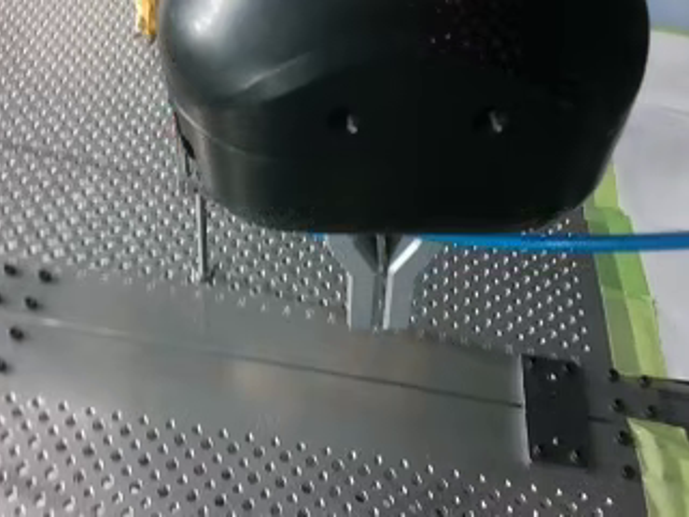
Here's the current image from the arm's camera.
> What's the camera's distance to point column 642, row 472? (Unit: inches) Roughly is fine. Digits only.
21
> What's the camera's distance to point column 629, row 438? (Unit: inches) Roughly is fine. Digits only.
22
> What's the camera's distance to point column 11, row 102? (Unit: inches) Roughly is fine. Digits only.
27
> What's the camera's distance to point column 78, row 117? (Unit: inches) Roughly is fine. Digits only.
27
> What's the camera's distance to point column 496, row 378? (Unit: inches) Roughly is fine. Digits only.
22
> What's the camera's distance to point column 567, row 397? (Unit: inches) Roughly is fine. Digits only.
22
